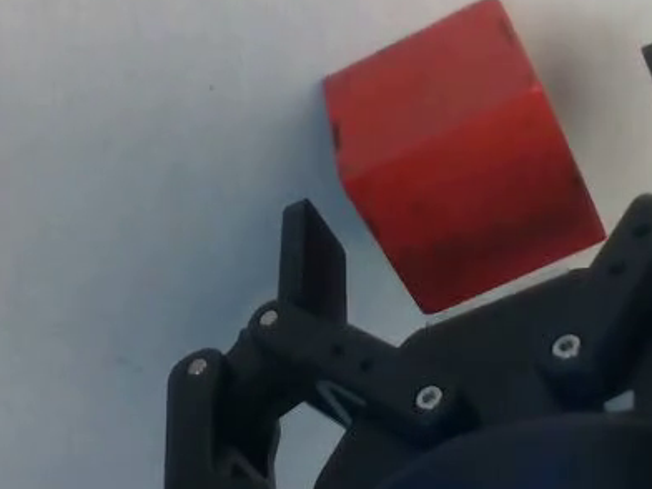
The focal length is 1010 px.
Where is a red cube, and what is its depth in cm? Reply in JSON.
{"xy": [464, 183], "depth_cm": 22.8}
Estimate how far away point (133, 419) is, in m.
0.340
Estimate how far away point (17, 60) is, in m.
0.254
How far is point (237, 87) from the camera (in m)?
0.265
